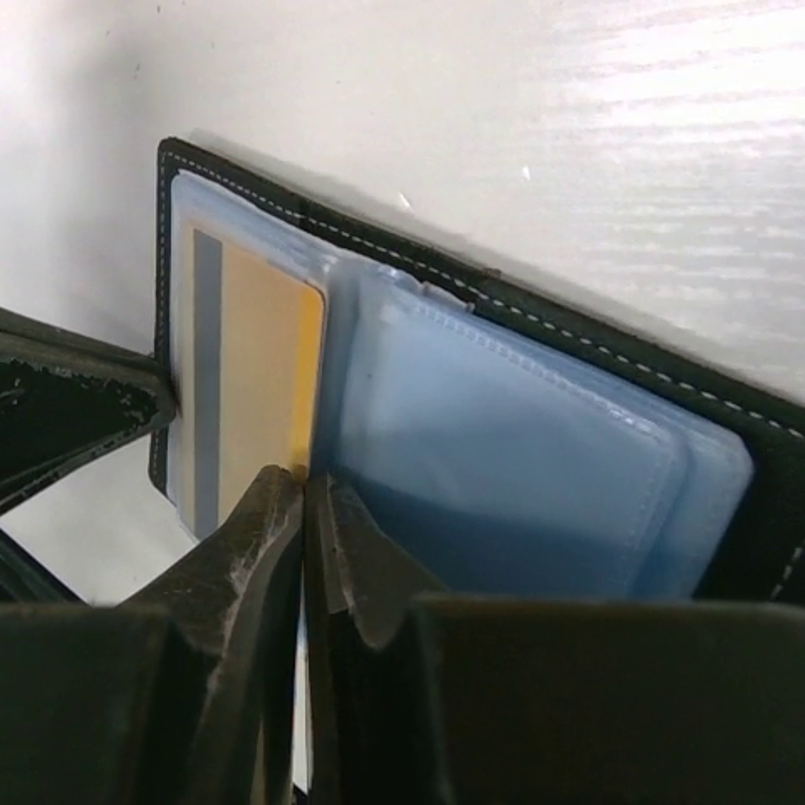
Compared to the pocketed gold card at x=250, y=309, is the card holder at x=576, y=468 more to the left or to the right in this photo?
right
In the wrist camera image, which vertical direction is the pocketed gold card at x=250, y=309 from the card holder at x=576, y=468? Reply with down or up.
up
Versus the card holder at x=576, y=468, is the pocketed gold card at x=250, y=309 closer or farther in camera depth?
farther
